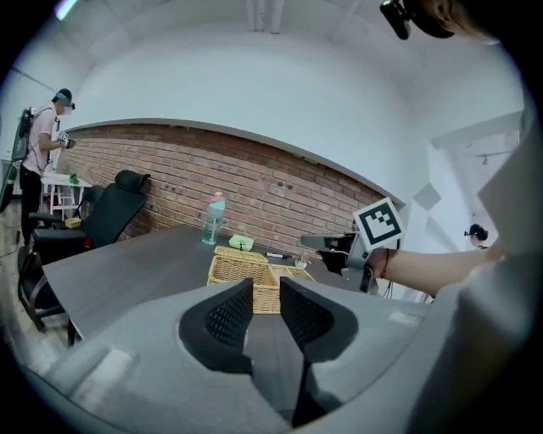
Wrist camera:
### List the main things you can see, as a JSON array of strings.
["gripper jaws", "wicker baskets", "light blue bottle", "green and white item", "dark table", "black office chair", "brick wall", "person in a cap", "black and white square marker", "person's arm"]

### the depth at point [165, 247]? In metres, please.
0.426 meters

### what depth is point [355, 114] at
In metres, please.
0.727 meters

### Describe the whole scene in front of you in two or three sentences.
A dark table stands in a room with a low brick wall and white walls above it, and it holds wicker baskets, a light blue bottle and a small green and white item. My black gripper jaws are in the foreground, while an arm beside a device with a black and white square marker reaches in from the right. On the left, a person in a cap stands beyond a black office chair.

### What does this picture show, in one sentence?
It shows a wide-angle view past two black gripper jaws toward wicker baskets and a bottle on a dark table, with a brick wall behind and people in the room.

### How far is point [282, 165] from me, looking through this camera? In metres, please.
0.857 meters

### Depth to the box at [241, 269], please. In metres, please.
0.387 meters

